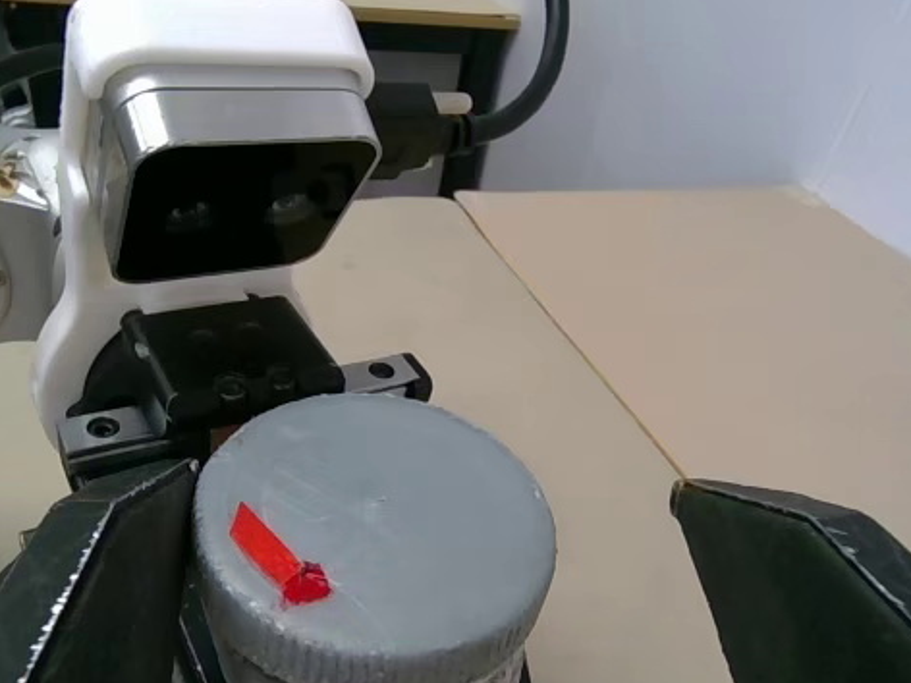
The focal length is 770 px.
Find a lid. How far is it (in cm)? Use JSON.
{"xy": [425, 525], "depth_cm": 9.5}
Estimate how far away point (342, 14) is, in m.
0.122
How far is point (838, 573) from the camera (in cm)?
6.9
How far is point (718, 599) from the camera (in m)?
0.088
